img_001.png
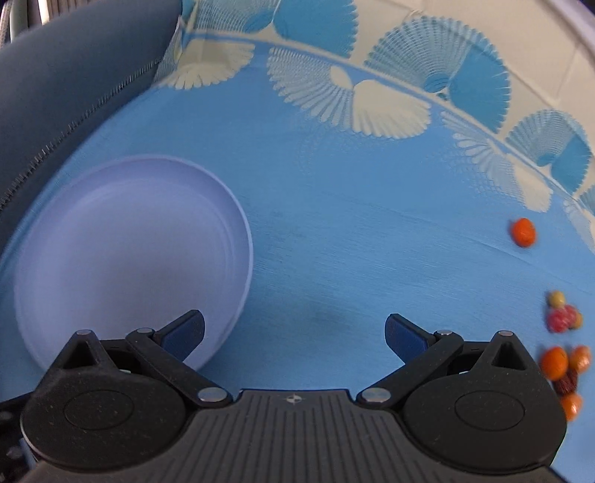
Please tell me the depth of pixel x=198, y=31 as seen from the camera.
0.329 m.
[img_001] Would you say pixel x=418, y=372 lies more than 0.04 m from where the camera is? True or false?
True.
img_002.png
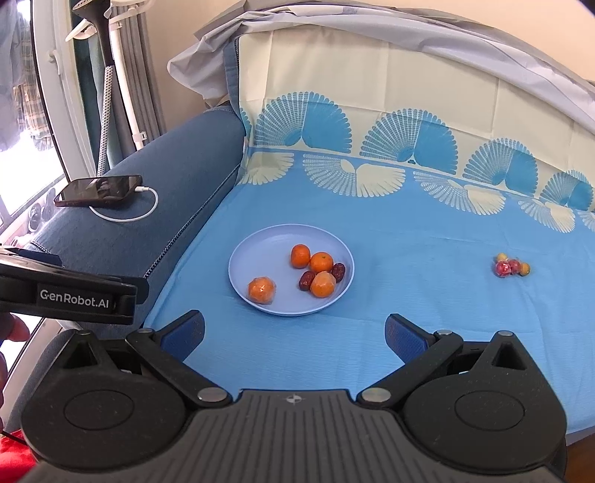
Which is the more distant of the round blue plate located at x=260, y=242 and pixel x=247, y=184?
Pixel x=247, y=184.
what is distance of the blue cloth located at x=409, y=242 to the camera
0.499 m.
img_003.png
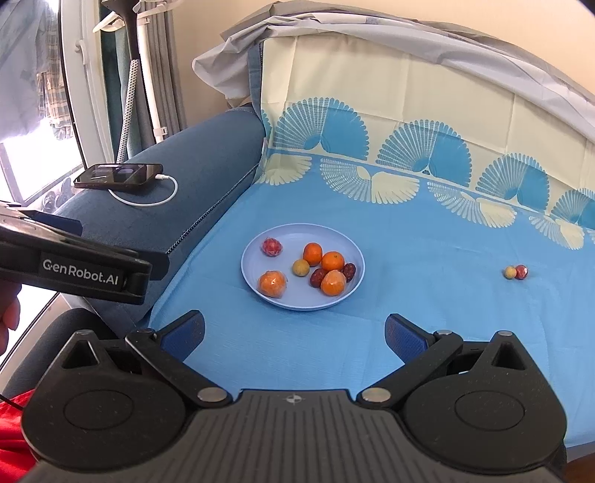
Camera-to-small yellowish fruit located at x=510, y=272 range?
0.418 m.
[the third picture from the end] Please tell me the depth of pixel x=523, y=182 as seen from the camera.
0.348 m.
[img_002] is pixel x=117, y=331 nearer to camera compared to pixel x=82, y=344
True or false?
False.
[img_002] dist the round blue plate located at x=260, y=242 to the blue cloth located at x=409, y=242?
0.279 m.
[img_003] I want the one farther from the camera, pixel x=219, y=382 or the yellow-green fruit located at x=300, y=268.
The yellow-green fruit located at x=300, y=268.
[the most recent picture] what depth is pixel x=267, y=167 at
0.744 m.
